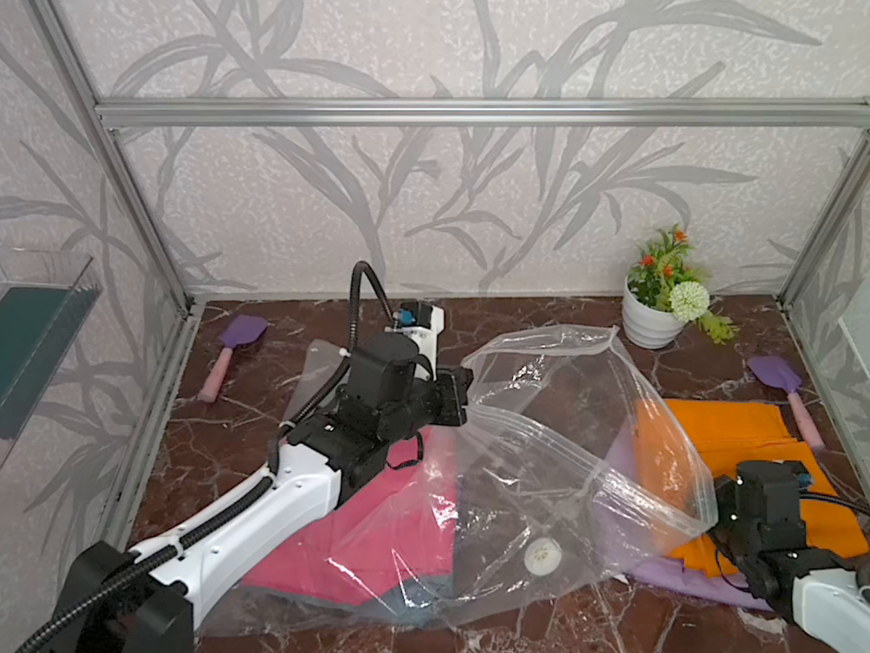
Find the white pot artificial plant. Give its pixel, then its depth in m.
(663, 293), 1.041 m
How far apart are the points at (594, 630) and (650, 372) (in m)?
0.46
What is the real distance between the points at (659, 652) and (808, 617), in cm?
27.3
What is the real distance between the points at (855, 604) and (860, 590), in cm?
2.2
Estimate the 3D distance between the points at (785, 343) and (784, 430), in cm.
22.6
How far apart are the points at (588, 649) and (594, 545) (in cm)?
18.9
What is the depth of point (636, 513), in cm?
74.0
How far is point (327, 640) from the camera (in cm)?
83.8
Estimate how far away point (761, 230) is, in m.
1.17
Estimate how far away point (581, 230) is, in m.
1.17
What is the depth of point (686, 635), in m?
0.84
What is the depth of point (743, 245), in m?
1.19
